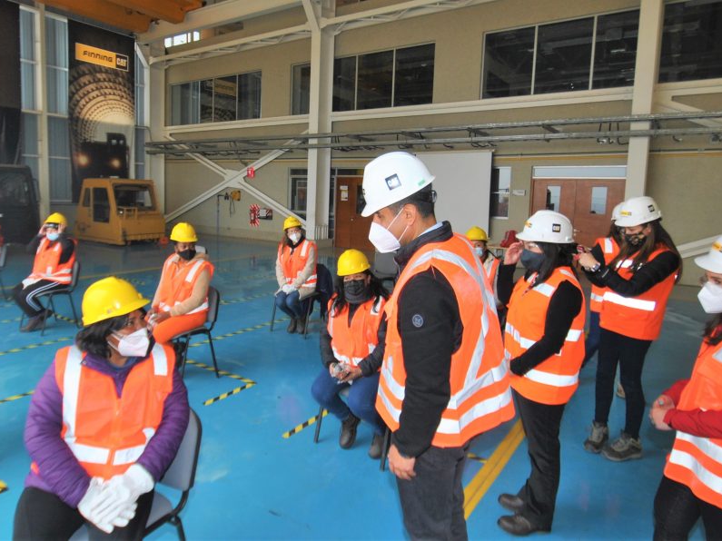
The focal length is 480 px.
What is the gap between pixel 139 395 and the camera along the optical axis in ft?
6.67

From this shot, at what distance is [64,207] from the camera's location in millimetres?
17039

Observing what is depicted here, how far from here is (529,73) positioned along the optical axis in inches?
491

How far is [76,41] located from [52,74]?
1453 mm

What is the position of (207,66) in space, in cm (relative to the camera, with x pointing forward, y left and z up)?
(1822, 586, 777)

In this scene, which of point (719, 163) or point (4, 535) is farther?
point (719, 163)

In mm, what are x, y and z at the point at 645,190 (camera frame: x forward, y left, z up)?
(10970, -6356, 1799)

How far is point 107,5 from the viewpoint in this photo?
15387 millimetres

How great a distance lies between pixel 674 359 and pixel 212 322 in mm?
5418

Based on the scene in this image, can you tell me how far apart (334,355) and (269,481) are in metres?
1.01

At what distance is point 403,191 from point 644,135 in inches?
432

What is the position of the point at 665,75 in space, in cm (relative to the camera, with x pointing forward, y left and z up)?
(1103, -683, 438)

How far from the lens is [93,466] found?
78.2 inches

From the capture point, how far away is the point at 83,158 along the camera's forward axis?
17.0m

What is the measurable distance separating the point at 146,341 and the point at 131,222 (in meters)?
13.9

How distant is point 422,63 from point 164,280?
38.5 feet

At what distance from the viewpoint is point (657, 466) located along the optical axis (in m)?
3.50

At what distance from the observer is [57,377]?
76.1 inches

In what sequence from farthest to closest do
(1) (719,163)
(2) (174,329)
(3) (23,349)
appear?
(1) (719,163) > (3) (23,349) > (2) (174,329)

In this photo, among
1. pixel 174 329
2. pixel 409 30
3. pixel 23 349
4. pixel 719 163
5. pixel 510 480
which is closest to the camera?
pixel 510 480

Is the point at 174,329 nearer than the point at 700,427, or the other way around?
the point at 700,427

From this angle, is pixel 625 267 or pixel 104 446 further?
pixel 625 267

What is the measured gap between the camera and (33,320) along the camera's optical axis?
6.06m
